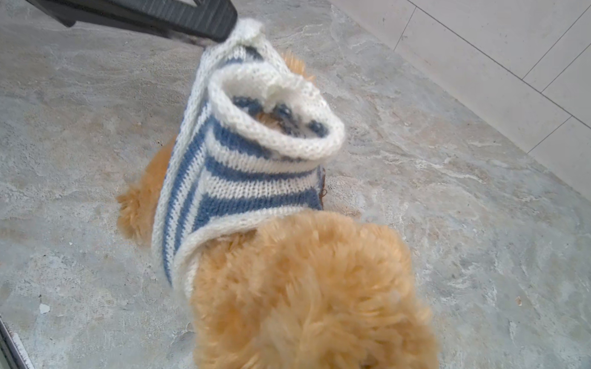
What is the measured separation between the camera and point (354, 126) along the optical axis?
458mm

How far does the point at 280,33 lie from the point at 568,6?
1.467 feet

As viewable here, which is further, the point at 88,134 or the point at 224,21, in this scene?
the point at 88,134

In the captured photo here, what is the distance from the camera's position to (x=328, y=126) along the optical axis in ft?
0.38

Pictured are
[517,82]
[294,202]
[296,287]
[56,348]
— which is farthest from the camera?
[517,82]

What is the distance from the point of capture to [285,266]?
89 millimetres

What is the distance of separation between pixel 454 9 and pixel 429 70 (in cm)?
10.1

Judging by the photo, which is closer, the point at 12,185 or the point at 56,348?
the point at 56,348

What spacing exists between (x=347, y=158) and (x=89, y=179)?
309 millimetres

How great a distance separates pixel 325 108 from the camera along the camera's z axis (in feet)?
0.39

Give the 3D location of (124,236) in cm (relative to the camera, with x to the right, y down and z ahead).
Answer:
(-15.9, 4.6, 26.2)

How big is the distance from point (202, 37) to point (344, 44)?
0.52 metres

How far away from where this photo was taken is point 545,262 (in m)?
0.39

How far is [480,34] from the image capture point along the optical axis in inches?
21.79

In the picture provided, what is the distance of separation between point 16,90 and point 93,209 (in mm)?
184

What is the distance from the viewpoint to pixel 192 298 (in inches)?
3.90

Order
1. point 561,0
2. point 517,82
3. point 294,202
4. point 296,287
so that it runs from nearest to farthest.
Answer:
point 296,287 → point 294,202 → point 561,0 → point 517,82

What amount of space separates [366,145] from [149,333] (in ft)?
1.15

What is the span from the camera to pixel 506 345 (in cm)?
30.3

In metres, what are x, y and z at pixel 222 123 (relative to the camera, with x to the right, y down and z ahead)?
(-0.026, -0.019, 0.103)

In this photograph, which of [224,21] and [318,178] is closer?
[318,178]

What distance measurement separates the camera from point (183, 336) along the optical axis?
0.23 meters

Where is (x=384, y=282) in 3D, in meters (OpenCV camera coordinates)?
(0.028, 0.029, 0.088)
